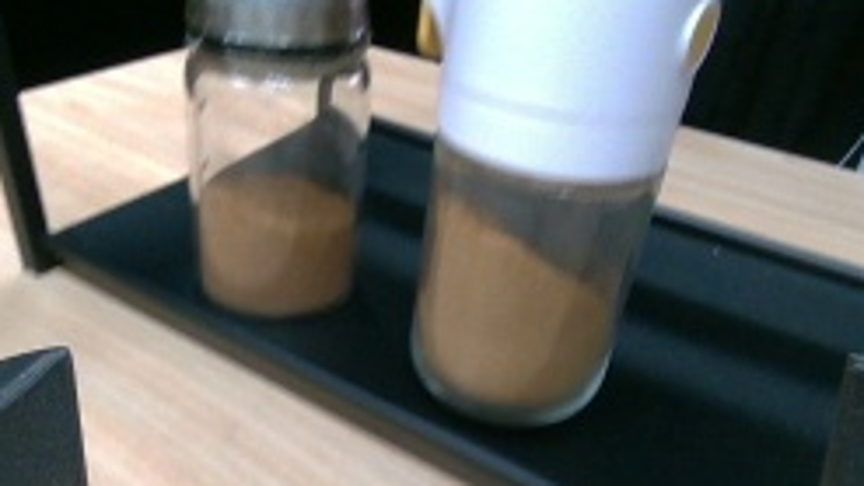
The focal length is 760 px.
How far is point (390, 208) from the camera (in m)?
0.325
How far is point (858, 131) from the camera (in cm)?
180.5
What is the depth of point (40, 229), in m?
0.284
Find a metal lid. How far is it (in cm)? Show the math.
Location: (274, 8)
Edge pixels: (187, 1), (365, 1)
Apparent size = 365 − 187 = 178 px
Real size ≈ 4.9 cm
Distance from the camera = focal length × real size / apparent size = 760 × 4.9 / 178 = 20.9 cm
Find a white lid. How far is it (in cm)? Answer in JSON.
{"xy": [550, 166], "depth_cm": 16.5}
